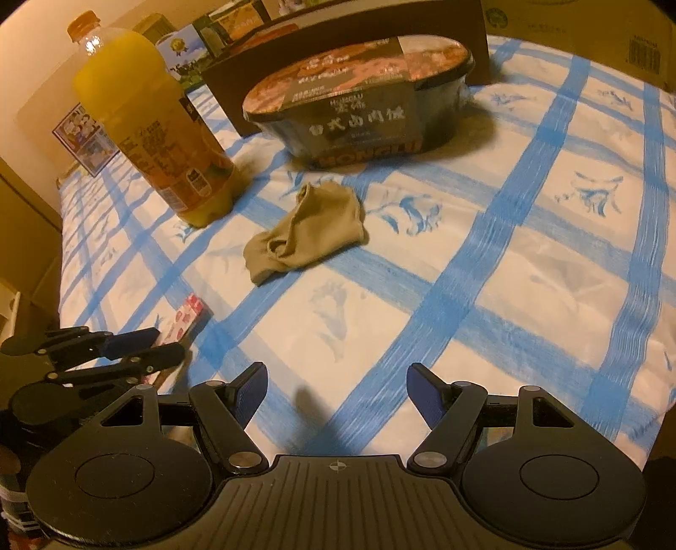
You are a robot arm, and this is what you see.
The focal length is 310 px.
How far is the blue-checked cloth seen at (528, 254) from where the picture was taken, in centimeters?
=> 17.8 centimeters
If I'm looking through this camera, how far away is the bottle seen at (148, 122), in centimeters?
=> 21.2 centimeters
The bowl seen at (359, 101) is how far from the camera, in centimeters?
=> 20.5 centimeters
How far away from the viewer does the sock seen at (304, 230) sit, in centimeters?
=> 22.6 centimeters
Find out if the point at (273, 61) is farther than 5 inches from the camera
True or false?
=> True
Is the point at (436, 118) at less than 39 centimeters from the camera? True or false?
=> True
